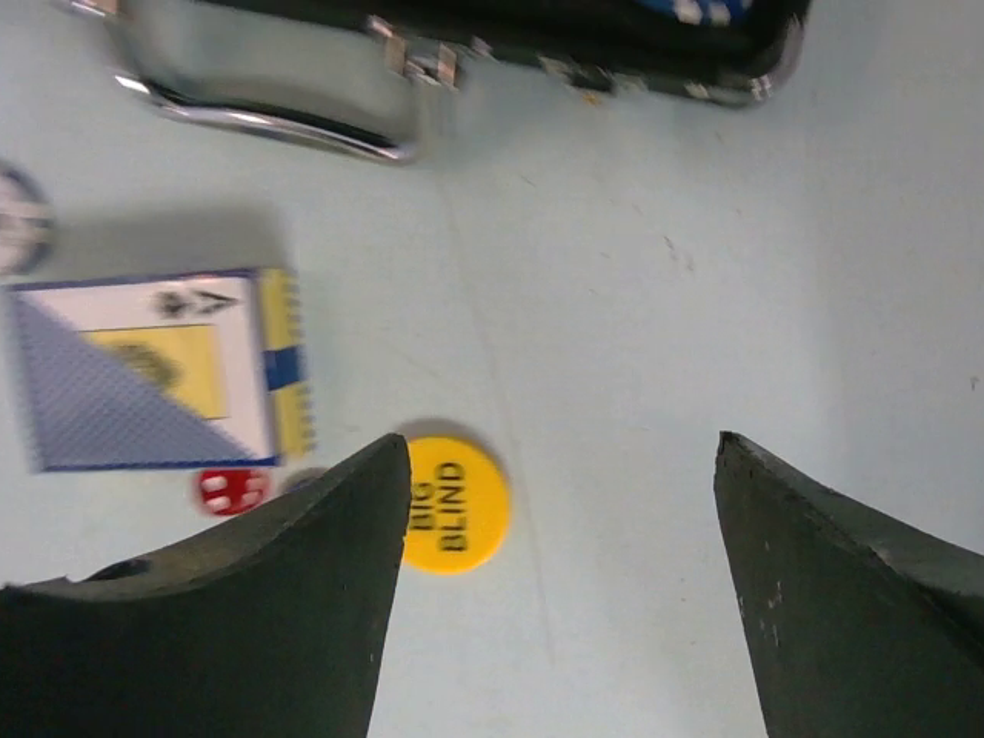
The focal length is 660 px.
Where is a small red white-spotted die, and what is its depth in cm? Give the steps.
Location: (229, 488)
Opposite edges: (199, 492), (268, 492)
Size in pixels = 268 - 199 = 69 px
Real size ≈ 2.3 cm
Depth = focal length × real size / size in pixels = 660 × 2.3 / 69 = 22.0 cm
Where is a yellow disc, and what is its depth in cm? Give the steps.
Location: (460, 488)
Opposite edges: (454, 573), (461, 441)
Size in pixels = √((461 - 454)² + (573 - 441)²) = 132 px
Real size ≈ 4.8 cm
Depth = focal length × real size / size in pixels = 660 × 4.8 / 132 = 24.0 cm
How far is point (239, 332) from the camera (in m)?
0.211
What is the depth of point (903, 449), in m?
0.217
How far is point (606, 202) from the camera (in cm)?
21.3
